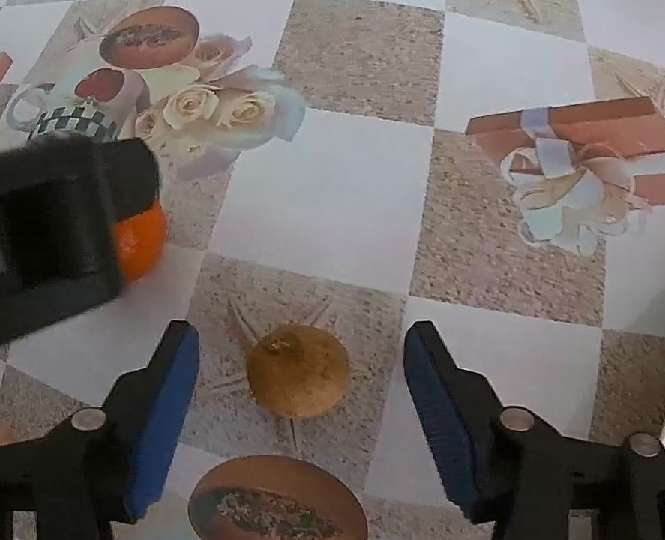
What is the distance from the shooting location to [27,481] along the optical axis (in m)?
0.062

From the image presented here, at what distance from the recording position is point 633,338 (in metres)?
0.129

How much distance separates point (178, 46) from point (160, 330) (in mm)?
123

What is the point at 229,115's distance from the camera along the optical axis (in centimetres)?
16.2

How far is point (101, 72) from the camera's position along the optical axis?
0.574 ft

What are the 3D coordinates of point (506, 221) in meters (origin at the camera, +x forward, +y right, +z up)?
(0.143, 0.057, 0.015)

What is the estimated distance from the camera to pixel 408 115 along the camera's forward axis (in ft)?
0.516

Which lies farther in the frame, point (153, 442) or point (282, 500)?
point (282, 500)

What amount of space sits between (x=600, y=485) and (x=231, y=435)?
0.329ft

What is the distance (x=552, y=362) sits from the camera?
130 millimetres

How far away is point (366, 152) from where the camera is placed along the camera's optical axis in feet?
0.504

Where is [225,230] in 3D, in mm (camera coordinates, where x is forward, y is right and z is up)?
(149, -35, 13)

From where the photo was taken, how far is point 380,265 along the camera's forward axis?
0.142 meters

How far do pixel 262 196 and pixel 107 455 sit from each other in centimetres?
10.1

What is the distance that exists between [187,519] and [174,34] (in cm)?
19.3

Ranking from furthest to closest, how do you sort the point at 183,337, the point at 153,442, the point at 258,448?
the point at 258,448 → the point at 183,337 → the point at 153,442

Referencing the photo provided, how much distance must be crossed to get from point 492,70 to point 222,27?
0.381 ft

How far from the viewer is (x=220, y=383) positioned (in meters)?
0.134

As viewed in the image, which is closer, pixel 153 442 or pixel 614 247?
pixel 153 442

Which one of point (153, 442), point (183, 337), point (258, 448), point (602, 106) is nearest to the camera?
point (153, 442)

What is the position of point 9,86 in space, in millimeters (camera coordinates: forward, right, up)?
(179, -166, 90)

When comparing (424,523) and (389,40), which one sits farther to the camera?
(389,40)

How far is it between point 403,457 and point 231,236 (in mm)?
88
